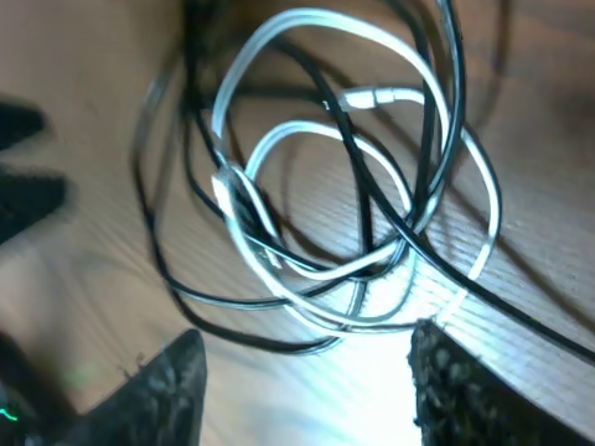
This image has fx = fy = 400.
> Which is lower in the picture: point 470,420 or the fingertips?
Point 470,420.
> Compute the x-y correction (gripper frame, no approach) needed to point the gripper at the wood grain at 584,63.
Right: 9.4 cm and up: 6.4 cm.
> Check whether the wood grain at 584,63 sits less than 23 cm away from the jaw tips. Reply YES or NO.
YES.
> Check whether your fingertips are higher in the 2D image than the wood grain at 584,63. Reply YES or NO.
NO.
